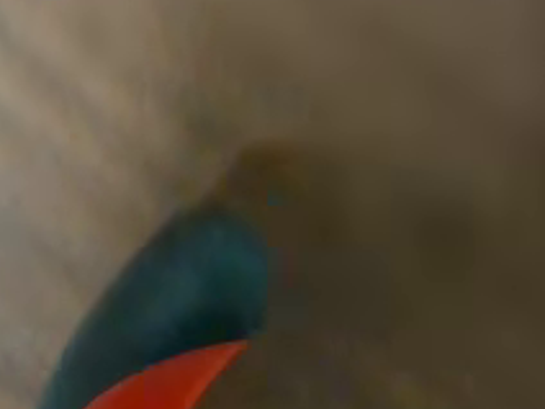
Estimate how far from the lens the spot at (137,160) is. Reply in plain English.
The camera sees the spot at (137,160) at a depth of 3 inches.
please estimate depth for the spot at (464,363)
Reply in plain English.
In this image, the depth of the spot at (464,363) is roughly 4 inches.
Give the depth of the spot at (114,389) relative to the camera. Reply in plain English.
The picture puts the spot at (114,389) at a depth of 3 inches.
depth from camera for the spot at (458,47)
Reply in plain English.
Measured from the camera, the spot at (458,47) is 4 inches away.
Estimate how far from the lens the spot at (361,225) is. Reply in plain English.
In camera coordinates, the spot at (361,225) has a depth of 4 inches.
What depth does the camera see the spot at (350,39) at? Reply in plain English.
Along the camera's viewing axis, the spot at (350,39) is 3 inches out.
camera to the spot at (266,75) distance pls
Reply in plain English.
From where the picture was taken, the spot at (266,75) is about 3 inches away.
